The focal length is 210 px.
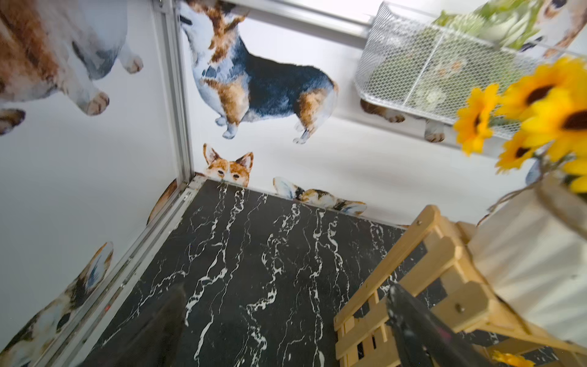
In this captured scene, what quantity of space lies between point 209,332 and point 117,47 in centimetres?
44.5

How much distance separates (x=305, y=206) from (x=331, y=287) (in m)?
0.219

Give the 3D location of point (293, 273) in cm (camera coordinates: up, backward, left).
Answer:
(-18.9, -44.0, -1.4)

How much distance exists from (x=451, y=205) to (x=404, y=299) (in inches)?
26.18

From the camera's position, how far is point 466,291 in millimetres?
154

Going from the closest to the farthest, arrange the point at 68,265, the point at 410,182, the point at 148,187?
the point at 68,265 → the point at 148,187 → the point at 410,182

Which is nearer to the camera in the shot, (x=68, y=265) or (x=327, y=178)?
(x=68, y=265)

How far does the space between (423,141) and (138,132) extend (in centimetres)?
62.7

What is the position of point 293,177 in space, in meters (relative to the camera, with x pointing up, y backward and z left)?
(0.004, -0.598, -0.019)

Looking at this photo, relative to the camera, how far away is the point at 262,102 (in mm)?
486

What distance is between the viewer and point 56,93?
9.71 inches

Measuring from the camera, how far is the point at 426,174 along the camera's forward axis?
1.784 feet

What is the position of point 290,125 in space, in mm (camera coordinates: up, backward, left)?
(126, -509, -7)

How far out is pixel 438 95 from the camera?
1.050ft

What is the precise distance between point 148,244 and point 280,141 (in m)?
0.371

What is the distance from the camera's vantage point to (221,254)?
438 mm

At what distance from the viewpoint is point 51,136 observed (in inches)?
9.91

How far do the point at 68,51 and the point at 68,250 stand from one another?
0.262 metres

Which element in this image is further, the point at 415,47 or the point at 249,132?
the point at 249,132

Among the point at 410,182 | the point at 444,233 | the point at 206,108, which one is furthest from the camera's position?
the point at 410,182

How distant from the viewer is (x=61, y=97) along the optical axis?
0.253m

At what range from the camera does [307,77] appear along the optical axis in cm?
44.4

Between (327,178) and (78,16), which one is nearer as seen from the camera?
(78,16)
